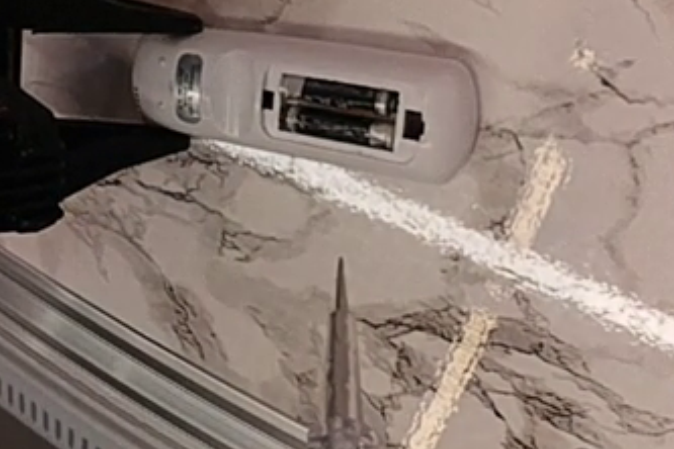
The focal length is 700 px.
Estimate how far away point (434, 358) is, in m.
0.284
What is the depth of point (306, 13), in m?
0.261
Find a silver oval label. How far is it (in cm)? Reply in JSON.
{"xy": [189, 65], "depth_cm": 26.5}
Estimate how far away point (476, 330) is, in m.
0.272
